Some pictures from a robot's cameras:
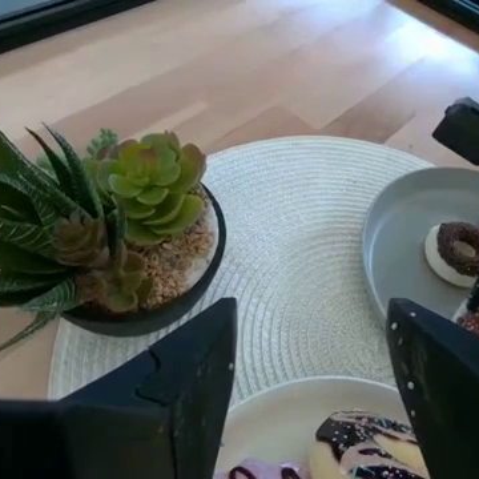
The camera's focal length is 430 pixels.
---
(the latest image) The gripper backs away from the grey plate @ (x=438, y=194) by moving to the left.
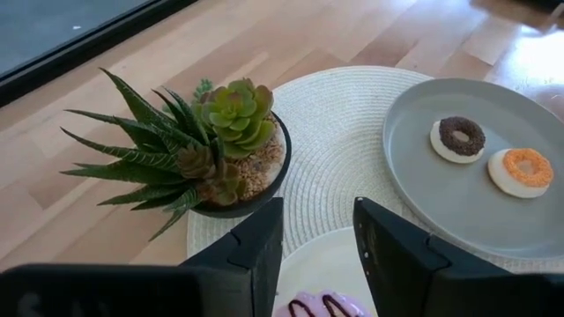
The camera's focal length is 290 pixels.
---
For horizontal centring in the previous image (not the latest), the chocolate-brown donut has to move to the left.
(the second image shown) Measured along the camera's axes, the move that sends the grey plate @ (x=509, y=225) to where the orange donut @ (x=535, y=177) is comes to 0.024m to the right, 0.043m up and 0.002m forward.
